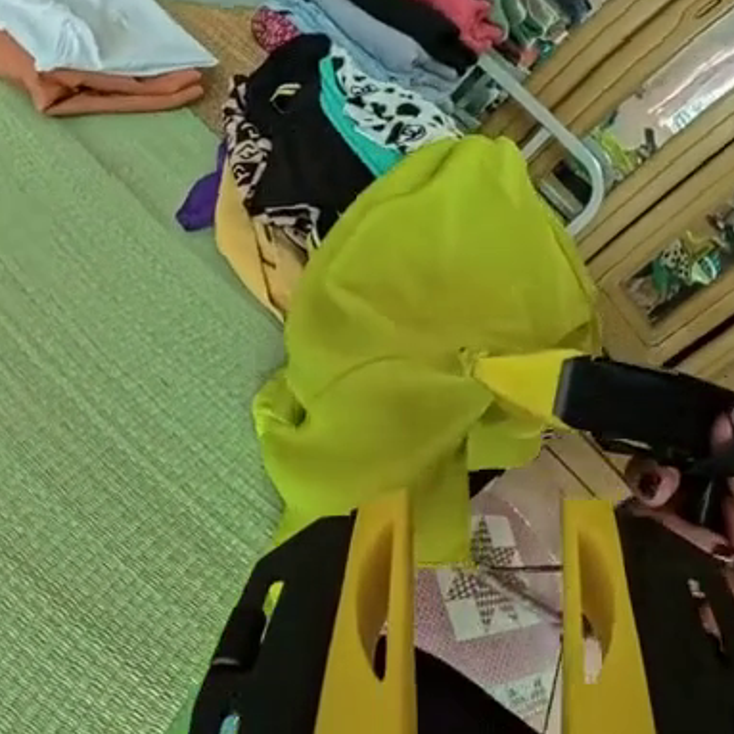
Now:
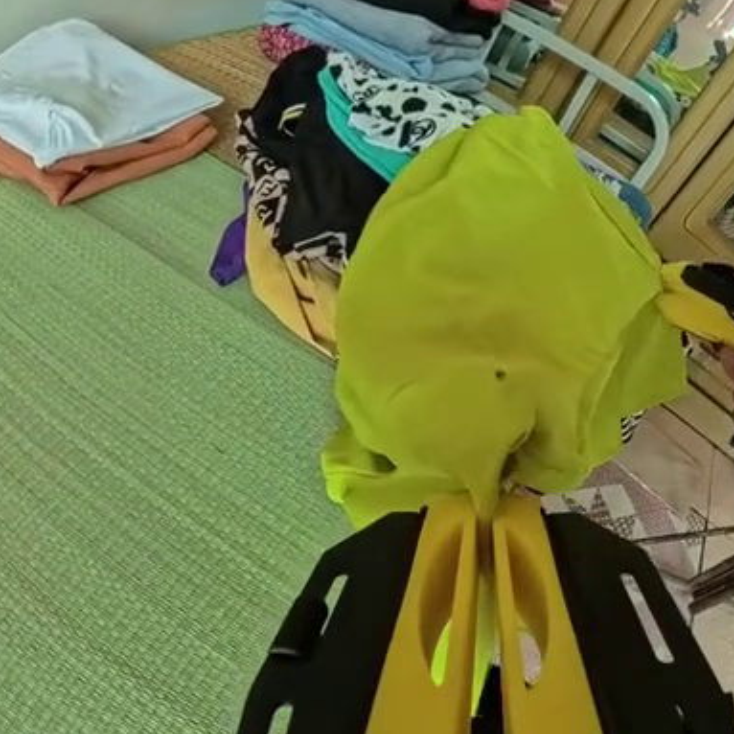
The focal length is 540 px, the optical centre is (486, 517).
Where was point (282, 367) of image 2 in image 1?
[235, 320]
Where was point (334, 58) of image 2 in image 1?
[337, 50]
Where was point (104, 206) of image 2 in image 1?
[85, 128]
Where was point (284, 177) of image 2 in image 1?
[266, 146]
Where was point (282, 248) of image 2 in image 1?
[253, 209]
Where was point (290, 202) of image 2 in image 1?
[268, 169]
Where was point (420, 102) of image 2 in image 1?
[414, 108]
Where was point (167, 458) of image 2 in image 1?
[112, 379]
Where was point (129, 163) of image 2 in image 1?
[118, 95]
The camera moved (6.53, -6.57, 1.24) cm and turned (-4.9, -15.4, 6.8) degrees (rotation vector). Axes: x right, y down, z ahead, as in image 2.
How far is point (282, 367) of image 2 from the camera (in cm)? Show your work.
In image 1: (235, 320)
Lens distortion: too large to triangulate
Depth ≈ 50.7 cm
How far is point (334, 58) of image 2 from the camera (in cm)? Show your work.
In image 1: (337, 50)
Lens distortion: too large to triangulate
Depth ≈ 52.9 cm
